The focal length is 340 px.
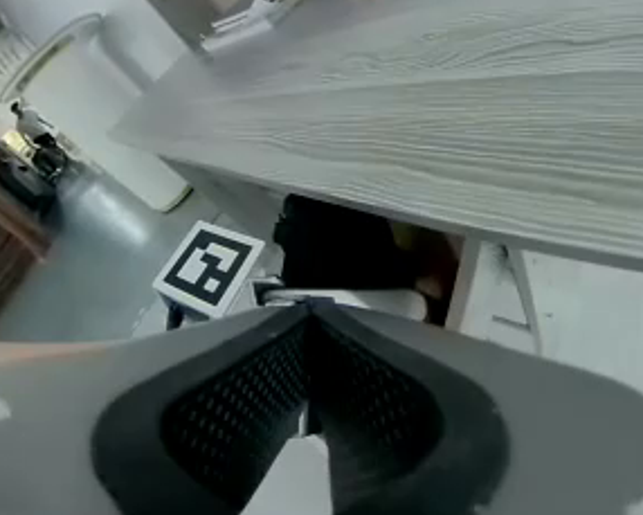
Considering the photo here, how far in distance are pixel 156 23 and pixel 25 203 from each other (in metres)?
3.135

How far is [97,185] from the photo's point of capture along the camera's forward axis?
2.473 metres

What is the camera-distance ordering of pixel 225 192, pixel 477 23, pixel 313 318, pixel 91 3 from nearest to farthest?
pixel 313 318 → pixel 477 23 → pixel 225 192 → pixel 91 3

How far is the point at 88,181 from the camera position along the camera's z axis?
2.729 m

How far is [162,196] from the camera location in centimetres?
135.0

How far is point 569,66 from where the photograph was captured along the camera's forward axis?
0.138 meters

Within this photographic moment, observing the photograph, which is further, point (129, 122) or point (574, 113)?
point (129, 122)

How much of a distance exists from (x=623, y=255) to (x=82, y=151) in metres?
1.552

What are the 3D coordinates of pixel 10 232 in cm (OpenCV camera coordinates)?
(-268.9, -1.0, 238.9)

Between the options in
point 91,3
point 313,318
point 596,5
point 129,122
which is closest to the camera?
point 313,318

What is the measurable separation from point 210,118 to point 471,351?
0.407 metres

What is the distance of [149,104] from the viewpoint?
27.31 inches

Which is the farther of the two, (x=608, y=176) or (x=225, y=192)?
(x=225, y=192)

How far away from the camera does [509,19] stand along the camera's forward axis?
0.178 m

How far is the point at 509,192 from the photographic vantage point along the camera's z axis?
0.136 metres

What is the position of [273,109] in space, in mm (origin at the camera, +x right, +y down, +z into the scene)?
(-48, -142, 305)

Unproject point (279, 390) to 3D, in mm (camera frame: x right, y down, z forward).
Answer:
(-12, 41, 107)

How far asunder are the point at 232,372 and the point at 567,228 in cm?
12.4

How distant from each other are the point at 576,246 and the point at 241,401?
0.122 meters

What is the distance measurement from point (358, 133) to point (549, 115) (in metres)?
0.117

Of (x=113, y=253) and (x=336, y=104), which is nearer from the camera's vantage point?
(x=336, y=104)

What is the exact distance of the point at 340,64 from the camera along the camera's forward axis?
276 millimetres

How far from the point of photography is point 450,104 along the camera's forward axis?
6.98 inches
